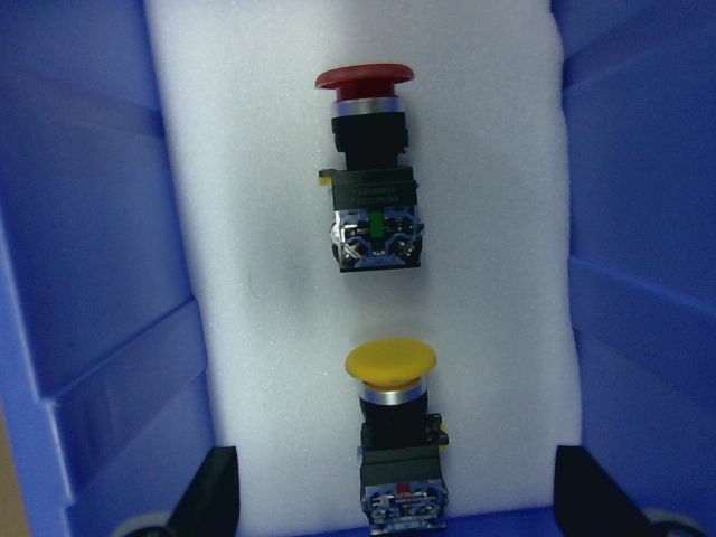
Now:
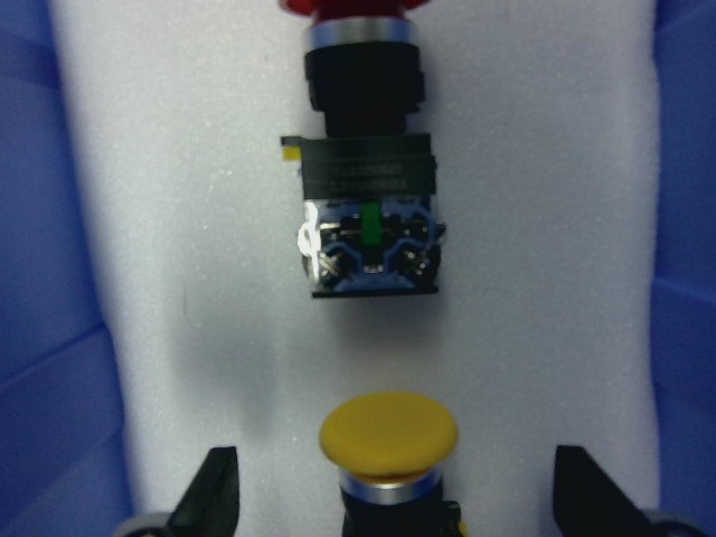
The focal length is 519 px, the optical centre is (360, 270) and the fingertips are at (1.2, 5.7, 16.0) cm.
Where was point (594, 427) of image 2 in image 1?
[533, 361]
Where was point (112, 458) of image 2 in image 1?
[199, 391]
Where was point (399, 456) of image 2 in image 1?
[398, 371]
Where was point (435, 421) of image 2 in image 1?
[421, 352]
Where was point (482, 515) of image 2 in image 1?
[458, 425]
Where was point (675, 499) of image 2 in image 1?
[593, 411]
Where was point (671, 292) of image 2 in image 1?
[581, 267]
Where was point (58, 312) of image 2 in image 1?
[169, 288]
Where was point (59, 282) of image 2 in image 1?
[169, 268]
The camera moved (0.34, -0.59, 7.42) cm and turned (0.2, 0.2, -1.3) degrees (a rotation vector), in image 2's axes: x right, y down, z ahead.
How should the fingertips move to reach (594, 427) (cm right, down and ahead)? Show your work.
In image 1: (533, 361)
Lens distortion: small
Without the rotation = (533, 361) rotated by (-0.2, -0.2, 1.3) degrees = (529, 367)
Parallax in x = 529 - 594 = -65 px
Pixels from centre = 529 - 360 = 169 px
Depth = (focal length * move right - pixels from centre * move ahead) / parallax = (519 * 0.34 - 169 * 7.42) / (-65) = (176.46 - 1253.98) / (-65) = -1077.52 / (-65) = 16.6 cm
Right of the camera = (x - centre x) * depth / focal length = (594 - 360) * 16.6 / 519 = 7.5 cm
Down from the camera = (y - centre y) * depth / focal length = (427 - 270) * 16.6 / 519 = 5.0 cm
From the fingertips = (right, down, depth) - fingertips = (7.5, 5.0, 16.6) - (1.2, 5.7, 16.0) = (6.3, -0.7, 0.6) cm
Is that point where the fingertips would close? no
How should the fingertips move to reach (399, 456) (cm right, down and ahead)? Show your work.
In image 1: (398, 371)
Lens distortion: small
Without the rotation = (398, 371) rotated by (-0.2, -0.2, 1.3) degrees = (394, 374)
Parallax in y = 374 - 456 = -82 px
Pixels from centre = 374 - 270 = 104 px
Depth = (focal length * move down - pixels from centre * move ahead) / parallax = (519 * (-0.59) - 104 * 7.42) / (-82) = (-306.21 - 771.68) / (-82) = -1077.89 / (-82) = 13.1 cm
Right of the camera = (x - centre x) * depth / focal length = (399 - 360) * 13.1 / 519 = 1.0 cm
Down from the camera = (y - centre y) * depth / focal length = (456 - 270) * 13.1 / 519 = 4.7 cm
From the fingertips = (right, down, depth) - fingertips = (1.0, 4.7, 13.1) - (1.2, 5.7, 16.0) = (-0.2, -1.0, -2.9) cm
Is that point where the fingertips would close? maybe
